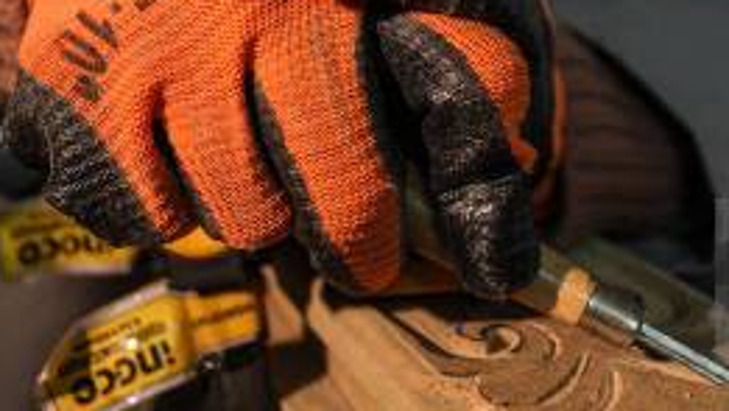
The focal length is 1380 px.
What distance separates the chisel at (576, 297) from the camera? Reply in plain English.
Maybe 367 mm.
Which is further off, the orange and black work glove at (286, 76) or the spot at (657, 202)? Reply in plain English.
It would be the spot at (657, 202).
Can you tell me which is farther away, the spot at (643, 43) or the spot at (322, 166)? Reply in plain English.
The spot at (643, 43).
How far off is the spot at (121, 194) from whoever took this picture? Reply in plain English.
Somewhere near 349 mm.
